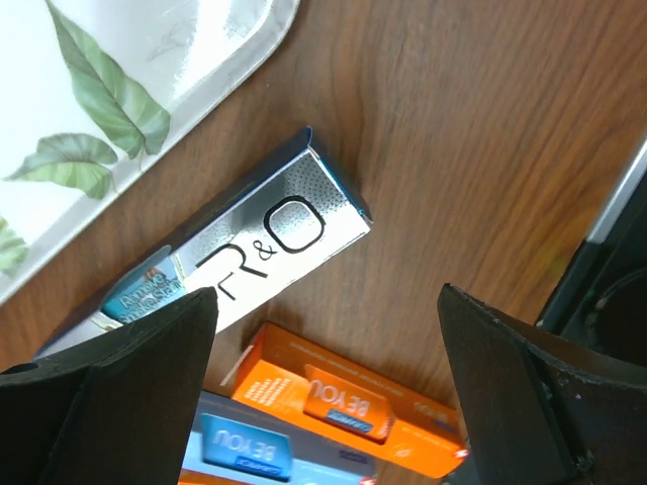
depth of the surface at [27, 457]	6.1 cm
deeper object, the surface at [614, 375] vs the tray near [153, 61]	The tray near [153, 61]
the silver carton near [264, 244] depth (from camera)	17.8 cm
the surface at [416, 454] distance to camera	25.8 cm
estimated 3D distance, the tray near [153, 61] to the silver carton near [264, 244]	9.5 cm
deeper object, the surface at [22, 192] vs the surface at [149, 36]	The surface at [22, 192]
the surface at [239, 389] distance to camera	22.9 cm
